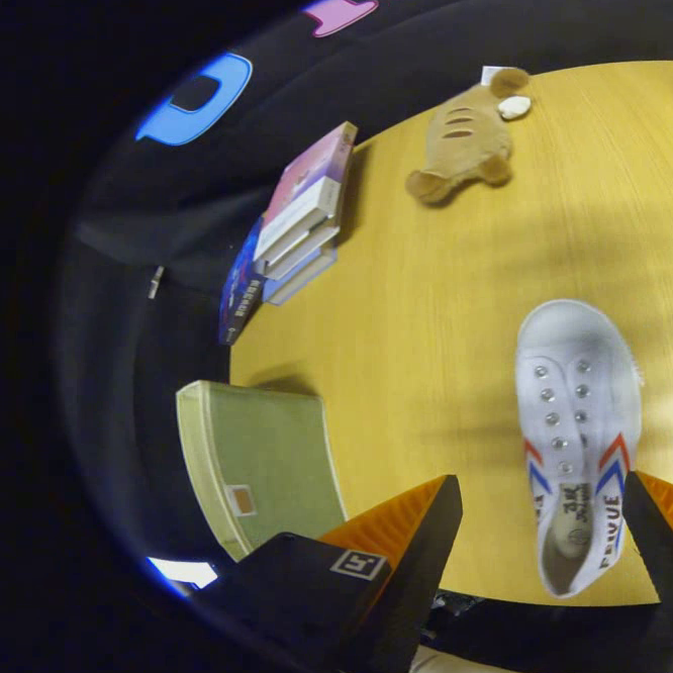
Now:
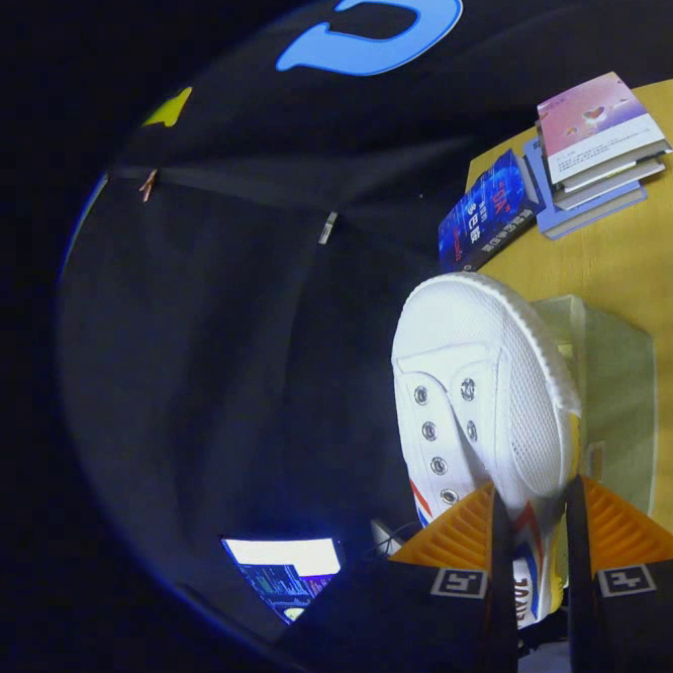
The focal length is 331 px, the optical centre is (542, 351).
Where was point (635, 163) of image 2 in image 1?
[308, 232]
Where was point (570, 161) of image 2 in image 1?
[268, 234]
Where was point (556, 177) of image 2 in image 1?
[258, 252]
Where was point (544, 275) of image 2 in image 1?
[271, 342]
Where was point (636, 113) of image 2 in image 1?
[319, 177]
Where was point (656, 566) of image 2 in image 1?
on the gripper
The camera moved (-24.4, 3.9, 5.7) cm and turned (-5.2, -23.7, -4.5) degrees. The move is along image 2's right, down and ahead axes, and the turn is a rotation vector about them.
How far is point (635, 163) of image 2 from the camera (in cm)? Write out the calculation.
Same point in image 1: (308, 232)
Lens distortion: too large to triangulate
Depth by eye: about 32.9 cm
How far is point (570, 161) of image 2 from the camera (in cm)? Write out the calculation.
Same point in image 1: (268, 234)
Lens distortion: too large to triangulate
Depth by eye: about 35.5 cm
